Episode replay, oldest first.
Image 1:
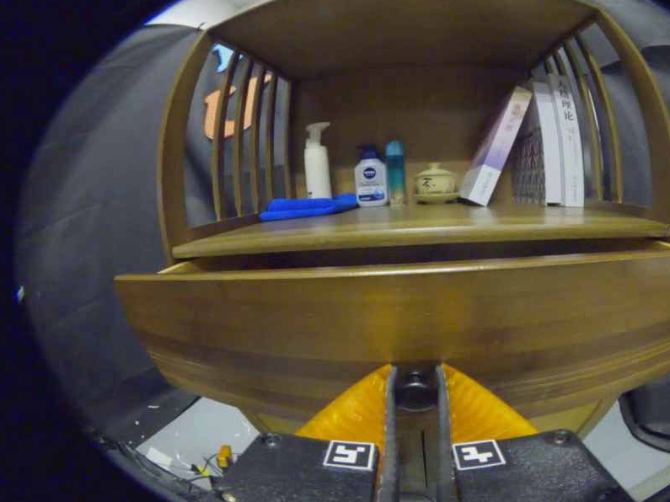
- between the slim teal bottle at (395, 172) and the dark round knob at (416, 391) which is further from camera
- The slim teal bottle
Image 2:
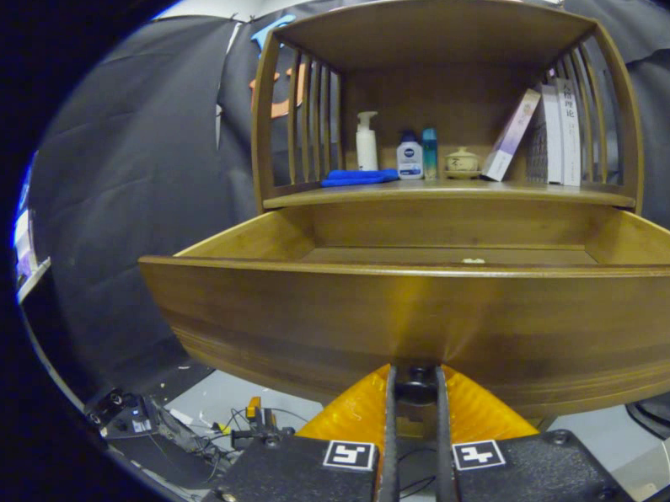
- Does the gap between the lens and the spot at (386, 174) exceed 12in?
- Yes
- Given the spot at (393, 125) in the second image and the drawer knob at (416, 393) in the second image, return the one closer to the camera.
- The drawer knob at (416, 393) in the second image
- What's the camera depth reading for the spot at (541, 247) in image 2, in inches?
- 13.3in
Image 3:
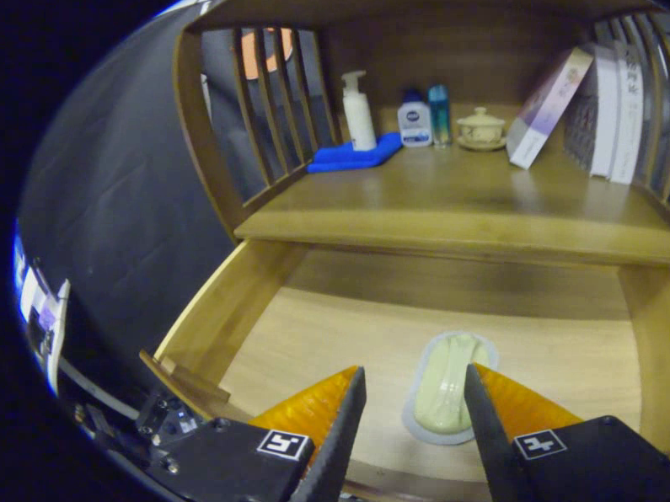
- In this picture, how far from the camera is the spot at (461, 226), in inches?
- 8.7in
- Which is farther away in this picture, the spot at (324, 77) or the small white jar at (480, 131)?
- The spot at (324, 77)
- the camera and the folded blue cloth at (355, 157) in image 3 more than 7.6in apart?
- Yes
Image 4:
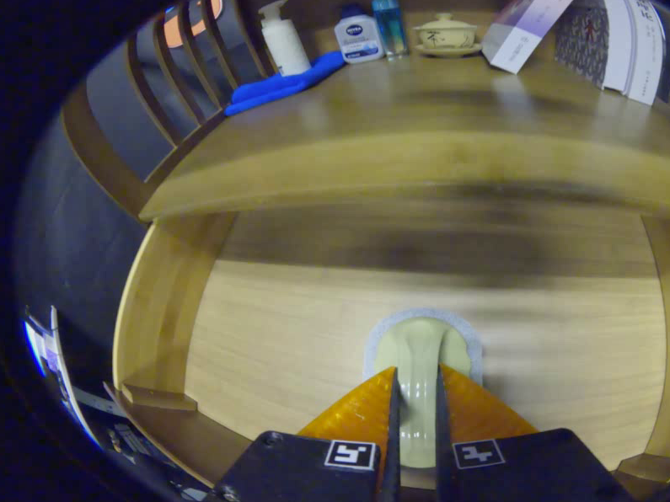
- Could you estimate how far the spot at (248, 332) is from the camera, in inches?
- 9.7in
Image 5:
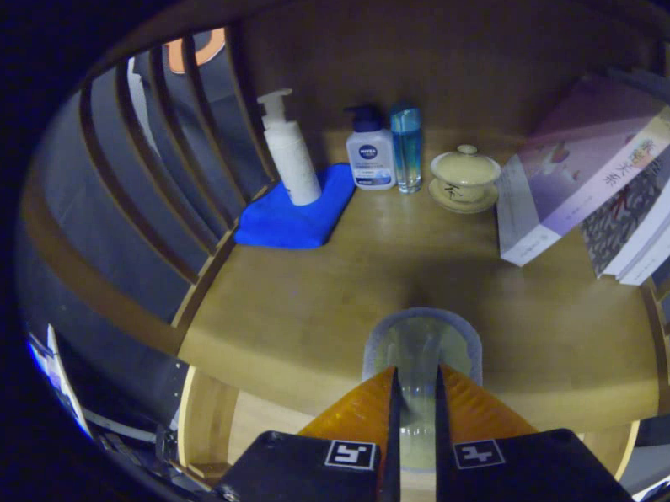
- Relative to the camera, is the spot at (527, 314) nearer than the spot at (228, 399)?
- Yes
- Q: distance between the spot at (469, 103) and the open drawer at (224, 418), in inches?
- 22.1in
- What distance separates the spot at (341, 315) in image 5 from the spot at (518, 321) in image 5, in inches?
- 6.4in
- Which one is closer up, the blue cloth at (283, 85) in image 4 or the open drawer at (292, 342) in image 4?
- The open drawer
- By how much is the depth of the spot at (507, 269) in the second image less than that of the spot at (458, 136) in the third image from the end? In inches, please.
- 12.8in
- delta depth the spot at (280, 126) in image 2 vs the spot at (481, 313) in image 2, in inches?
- 36.5in
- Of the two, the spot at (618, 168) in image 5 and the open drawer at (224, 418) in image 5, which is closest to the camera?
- The spot at (618, 168) in image 5
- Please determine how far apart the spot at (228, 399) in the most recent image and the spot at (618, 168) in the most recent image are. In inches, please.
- 20.3in
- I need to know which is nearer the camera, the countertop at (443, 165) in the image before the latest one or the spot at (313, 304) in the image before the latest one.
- The countertop at (443, 165) in the image before the latest one
